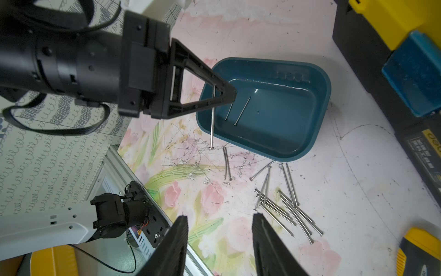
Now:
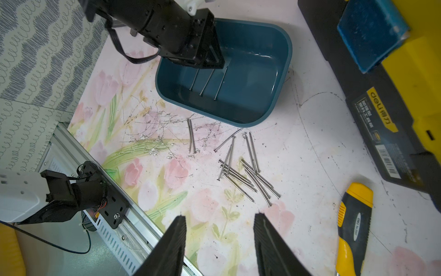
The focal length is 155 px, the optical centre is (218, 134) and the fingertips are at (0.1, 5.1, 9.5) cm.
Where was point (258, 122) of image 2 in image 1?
[298, 156]
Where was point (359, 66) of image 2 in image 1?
[411, 109]
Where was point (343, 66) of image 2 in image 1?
[389, 102]
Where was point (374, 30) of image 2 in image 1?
[427, 81]
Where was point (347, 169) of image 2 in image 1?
[403, 210]
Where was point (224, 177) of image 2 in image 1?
[261, 207]
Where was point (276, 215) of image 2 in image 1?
[319, 253]
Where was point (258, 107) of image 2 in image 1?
[296, 140]
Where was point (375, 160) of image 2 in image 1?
[439, 203]
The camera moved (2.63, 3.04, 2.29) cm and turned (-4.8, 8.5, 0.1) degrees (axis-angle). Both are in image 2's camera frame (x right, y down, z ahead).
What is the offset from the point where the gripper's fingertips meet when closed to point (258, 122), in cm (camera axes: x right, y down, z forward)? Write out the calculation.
In image 1: (298, 156)
Lens distortion: small, but non-square pixels can throw off triangulation
Depth by eye: about 24.0 cm
Right of the camera = (x - centre x) * depth / focal length = (258 - 218) * 24.0 / 155 = 6.2 cm
Down from the camera = (y - centre y) * depth / focal length = (122 - 134) * 24.0 / 155 = -1.9 cm
From the fingertips = (right, down, depth) - fingertips = (6.2, -1.9, 24.0) - (0.1, 5.1, 9.5) = (6.1, -7.0, 14.5) cm
Between the fingers? no
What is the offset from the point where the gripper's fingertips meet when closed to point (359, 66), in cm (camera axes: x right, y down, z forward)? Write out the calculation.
In image 1: (411, 109)
Lens distortion: small, but non-square pixels can throw off triangulation
Depth by eye: about 17.2 cm
Right of the camera: about 15.8 cm
Down from the camera: about -7.1 cm
From the fingertips = (right, down, depth) - fingertips = (15.8, -7.1, 17.2) - (0.1, 5.1, 9.5) = (15.7, -12.2, 7.7) cm
Between the fingers? no
